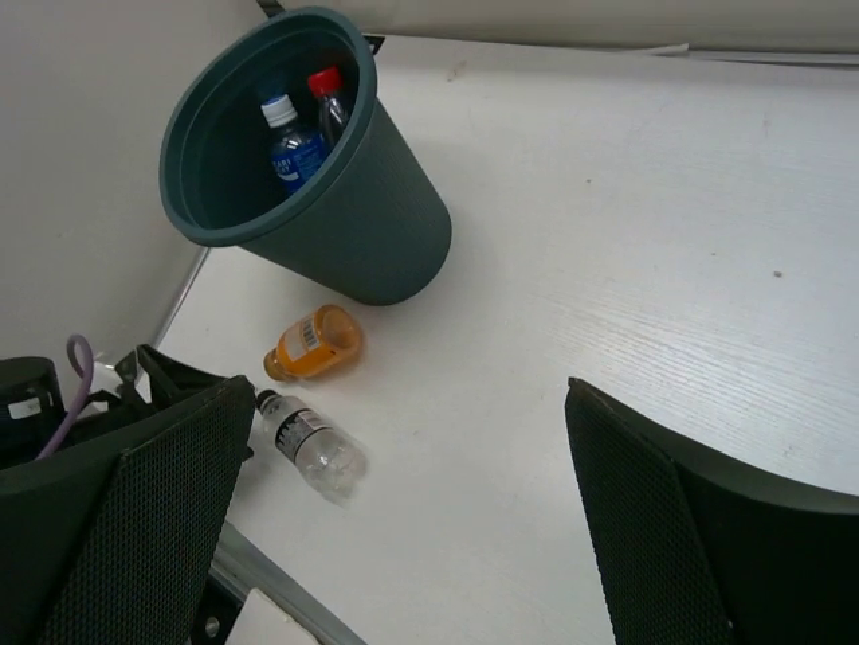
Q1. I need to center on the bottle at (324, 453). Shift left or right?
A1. left

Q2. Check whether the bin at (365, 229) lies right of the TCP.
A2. no

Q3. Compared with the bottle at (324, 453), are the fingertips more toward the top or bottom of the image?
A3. top

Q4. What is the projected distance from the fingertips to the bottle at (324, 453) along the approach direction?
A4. around 16.1 cm

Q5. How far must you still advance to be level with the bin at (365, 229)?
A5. around 29.0 cm

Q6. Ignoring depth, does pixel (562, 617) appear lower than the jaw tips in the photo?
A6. yes

